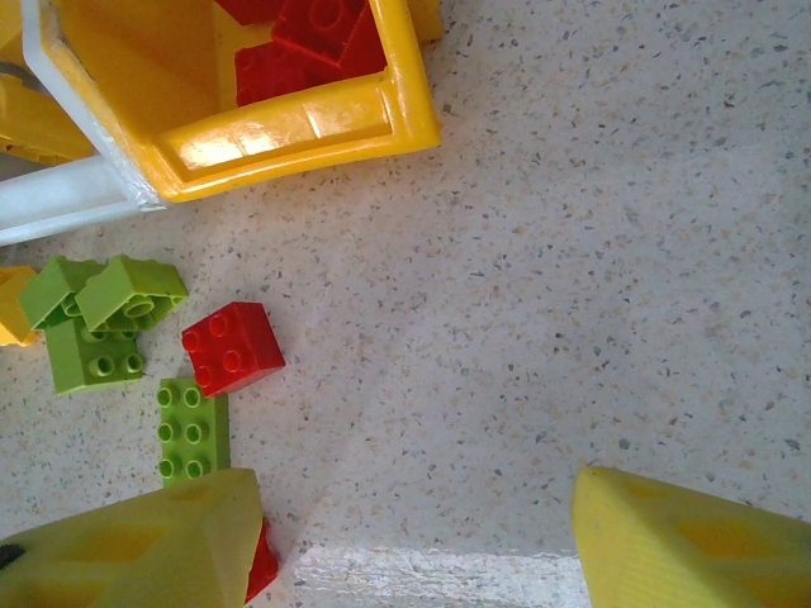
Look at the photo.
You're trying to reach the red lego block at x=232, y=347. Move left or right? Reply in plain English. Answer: Left.
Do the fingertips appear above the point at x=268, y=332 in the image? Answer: No.
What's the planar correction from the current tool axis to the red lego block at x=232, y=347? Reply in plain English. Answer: Shift 7.4 cm left and 3.3 cm down.
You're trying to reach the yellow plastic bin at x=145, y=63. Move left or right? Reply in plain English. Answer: Left.
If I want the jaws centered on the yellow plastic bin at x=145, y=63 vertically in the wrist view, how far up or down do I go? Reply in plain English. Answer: About 7.3 cm up.
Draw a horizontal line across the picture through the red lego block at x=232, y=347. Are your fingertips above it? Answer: No.
